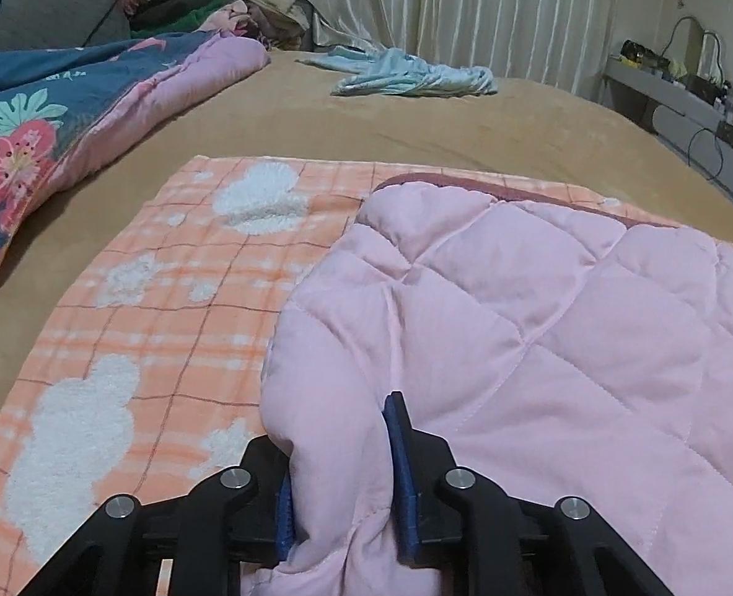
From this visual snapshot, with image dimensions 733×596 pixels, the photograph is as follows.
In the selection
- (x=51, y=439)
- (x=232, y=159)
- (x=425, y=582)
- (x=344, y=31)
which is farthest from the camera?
(x=344, y=31)

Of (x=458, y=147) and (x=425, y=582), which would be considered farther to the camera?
(x=458, y=147)

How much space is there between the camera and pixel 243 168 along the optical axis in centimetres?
41.0

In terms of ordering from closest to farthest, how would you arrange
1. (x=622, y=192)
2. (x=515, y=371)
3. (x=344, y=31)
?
(x=515, y=371)
(x=622, y=192)
(x=344, y=31)

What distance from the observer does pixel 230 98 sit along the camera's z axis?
714mm

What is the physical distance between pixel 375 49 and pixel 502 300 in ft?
7.506

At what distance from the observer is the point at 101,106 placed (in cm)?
38.1

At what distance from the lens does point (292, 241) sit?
1.034ft

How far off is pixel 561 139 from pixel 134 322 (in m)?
0.771

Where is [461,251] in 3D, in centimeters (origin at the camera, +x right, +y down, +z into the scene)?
(4.1, -2.0, 16.2)

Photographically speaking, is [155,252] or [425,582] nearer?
[425,582]

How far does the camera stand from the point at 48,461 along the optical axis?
0.154 metres

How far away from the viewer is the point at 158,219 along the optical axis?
1.097 feet

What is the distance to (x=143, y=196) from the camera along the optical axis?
0.379 metres

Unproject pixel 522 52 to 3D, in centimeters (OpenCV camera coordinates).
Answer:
(102.9, -159.1, 195.2)

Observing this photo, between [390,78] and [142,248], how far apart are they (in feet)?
2.157

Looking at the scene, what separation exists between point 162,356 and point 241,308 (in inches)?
2.60

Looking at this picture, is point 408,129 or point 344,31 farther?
point 344,31

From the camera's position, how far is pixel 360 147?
490 millimetres

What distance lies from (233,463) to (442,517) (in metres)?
0.142

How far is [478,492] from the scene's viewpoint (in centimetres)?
7.1

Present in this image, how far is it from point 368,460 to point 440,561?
31 millimetres

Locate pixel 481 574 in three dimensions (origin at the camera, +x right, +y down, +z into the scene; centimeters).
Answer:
(2.0, 4.6, 4.9)
